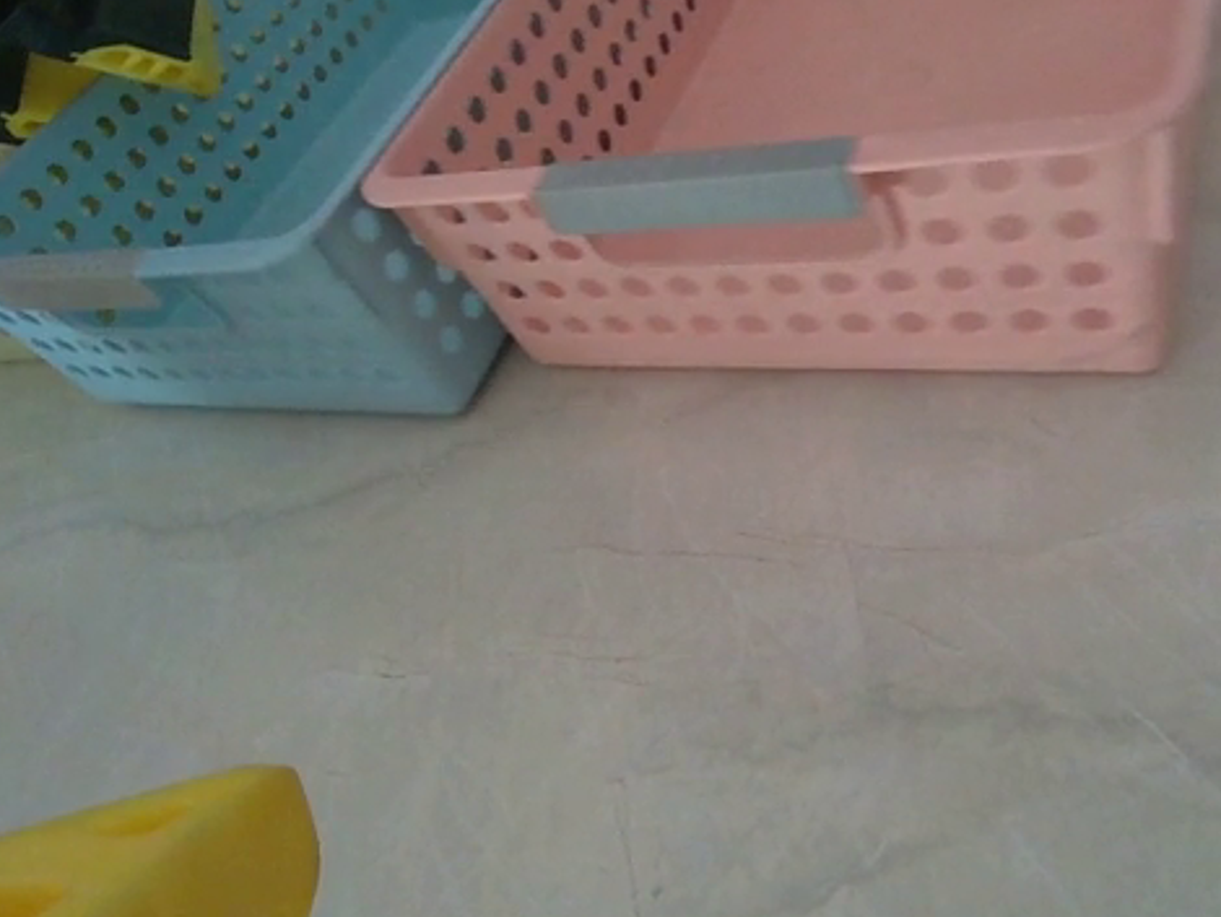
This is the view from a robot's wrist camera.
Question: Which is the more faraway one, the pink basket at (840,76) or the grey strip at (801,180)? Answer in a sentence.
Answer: The pink basket is deeper.

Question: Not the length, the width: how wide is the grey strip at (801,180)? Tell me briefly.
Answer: Somewhere near 1.6 centimetres.

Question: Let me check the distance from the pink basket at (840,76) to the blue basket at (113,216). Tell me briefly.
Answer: About 28.6 centimetres.

